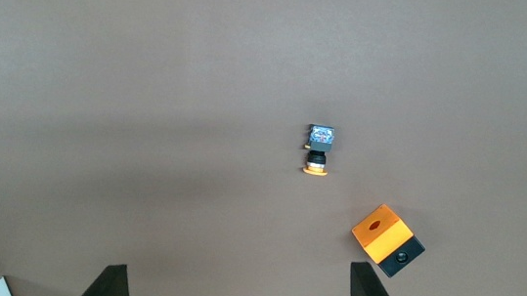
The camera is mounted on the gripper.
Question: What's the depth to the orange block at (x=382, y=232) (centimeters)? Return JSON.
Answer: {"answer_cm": 56.9}

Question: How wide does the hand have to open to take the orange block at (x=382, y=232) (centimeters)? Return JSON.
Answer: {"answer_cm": 7.2}

